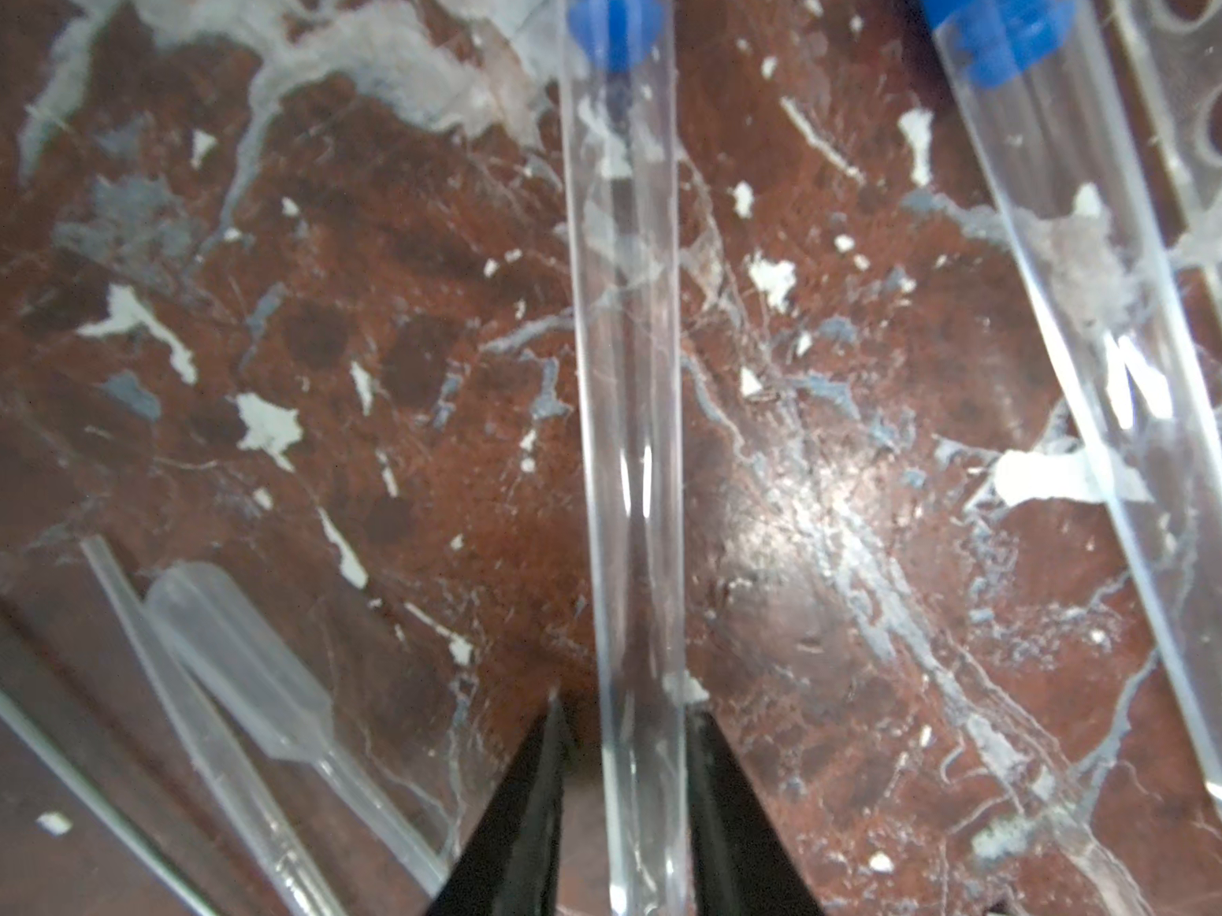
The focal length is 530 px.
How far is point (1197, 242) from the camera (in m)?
0.084
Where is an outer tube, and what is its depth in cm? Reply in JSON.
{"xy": [1014, 21], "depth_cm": 6.8}
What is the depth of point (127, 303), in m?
0.080
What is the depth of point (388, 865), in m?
0.101
